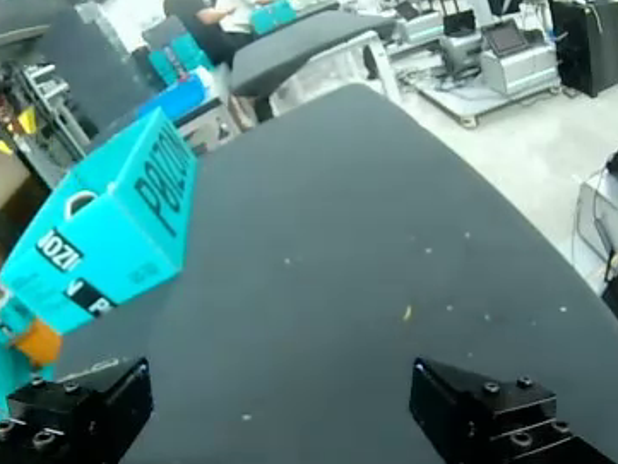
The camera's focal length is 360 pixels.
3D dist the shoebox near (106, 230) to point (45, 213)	29.2 cm
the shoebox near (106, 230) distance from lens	41.5 cm
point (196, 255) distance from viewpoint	50.4 cm
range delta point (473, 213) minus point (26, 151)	-236.7 cm
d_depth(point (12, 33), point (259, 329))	247.3 cm
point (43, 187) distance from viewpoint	298.9 cm
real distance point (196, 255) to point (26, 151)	353.5 cm
